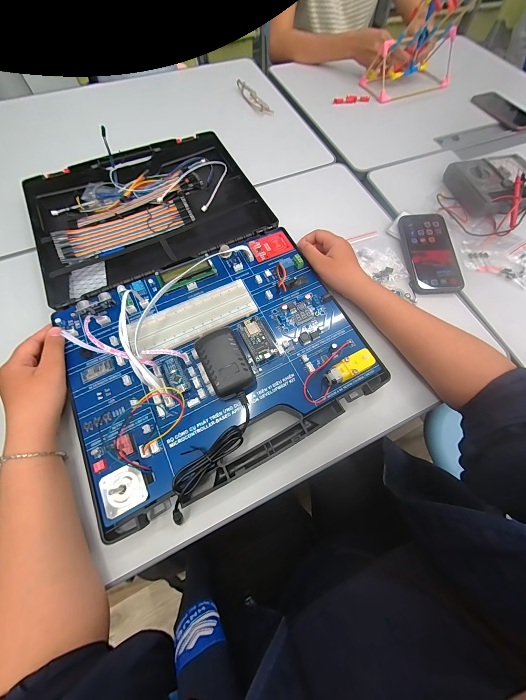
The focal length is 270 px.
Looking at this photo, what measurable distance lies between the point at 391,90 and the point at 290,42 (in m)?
0.300

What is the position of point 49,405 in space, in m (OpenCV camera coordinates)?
(-0.236, 0.058, 0.315)

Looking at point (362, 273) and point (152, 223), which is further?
point (152, 223)

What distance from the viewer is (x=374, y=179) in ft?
1.656

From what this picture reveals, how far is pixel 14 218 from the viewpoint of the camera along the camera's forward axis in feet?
1.552

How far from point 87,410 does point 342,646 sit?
12.64 inches

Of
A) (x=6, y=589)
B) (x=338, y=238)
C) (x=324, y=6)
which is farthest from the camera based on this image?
(x=324, y=6)

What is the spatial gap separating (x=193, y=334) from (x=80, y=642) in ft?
0.970

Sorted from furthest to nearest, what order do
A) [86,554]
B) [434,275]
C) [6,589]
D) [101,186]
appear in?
[101,186] → [434,275] → [86,554] → [6,589]

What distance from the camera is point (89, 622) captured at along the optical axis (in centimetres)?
26.6

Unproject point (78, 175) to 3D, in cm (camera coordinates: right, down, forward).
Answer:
(-33.0, -32.0, 47.6)

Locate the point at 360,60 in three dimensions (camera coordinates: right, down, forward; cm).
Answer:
(24.6, -73.2, 60.0)

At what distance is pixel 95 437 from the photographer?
1.033 ft

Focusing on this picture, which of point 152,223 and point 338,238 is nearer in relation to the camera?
point 338,238

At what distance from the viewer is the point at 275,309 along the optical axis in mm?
366

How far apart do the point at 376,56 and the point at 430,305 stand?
0.634 metres

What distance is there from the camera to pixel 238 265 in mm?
388

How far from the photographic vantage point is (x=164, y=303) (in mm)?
371

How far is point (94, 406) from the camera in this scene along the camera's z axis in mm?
326

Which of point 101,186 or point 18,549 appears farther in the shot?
point 101,186

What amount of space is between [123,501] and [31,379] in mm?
167

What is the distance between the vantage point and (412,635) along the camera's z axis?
186 mm

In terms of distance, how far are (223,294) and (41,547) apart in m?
0.312
